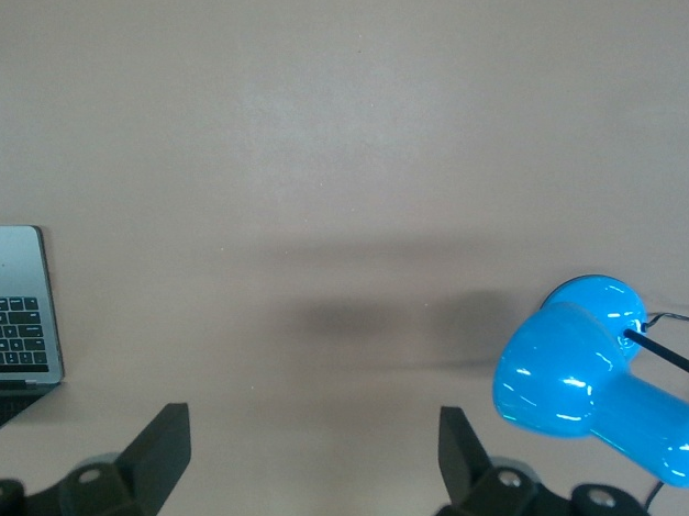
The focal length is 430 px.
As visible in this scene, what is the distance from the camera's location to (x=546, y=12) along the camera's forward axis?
18.87 inches

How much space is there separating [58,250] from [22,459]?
31.1 cm

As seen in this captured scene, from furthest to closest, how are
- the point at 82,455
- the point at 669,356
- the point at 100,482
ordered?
the point at 82,455
the point at 669,356
the point at 100,482

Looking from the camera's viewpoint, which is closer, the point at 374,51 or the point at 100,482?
the point at 100,482

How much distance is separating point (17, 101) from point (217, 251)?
29.1 cm

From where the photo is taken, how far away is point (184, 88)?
1.635ft

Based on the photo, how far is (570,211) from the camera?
52.2 cm

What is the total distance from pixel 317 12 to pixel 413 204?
0.809ft

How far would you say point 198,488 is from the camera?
598 millimetres

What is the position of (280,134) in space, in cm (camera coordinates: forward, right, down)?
(50.7, -7.6, -14.7)

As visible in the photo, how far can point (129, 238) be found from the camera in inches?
20.97

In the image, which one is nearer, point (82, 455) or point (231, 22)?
point (231, 22)

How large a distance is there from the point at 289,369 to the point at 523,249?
33.9 centimetres

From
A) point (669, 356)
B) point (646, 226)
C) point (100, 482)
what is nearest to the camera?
point (100, 482)

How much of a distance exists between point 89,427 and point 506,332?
58.1 cm

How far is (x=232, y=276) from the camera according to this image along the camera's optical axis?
540mm

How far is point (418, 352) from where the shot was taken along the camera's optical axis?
558 millimetres

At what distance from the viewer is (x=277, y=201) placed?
52.2cm

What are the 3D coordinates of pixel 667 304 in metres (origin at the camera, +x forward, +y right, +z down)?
(0.543, 0.419, 0.061)

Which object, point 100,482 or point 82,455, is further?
point 82,455

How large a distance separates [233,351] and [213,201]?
0.197 m

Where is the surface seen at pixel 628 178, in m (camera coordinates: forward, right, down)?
(0.513, 0.346, -0.097)

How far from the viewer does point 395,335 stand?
0.554m
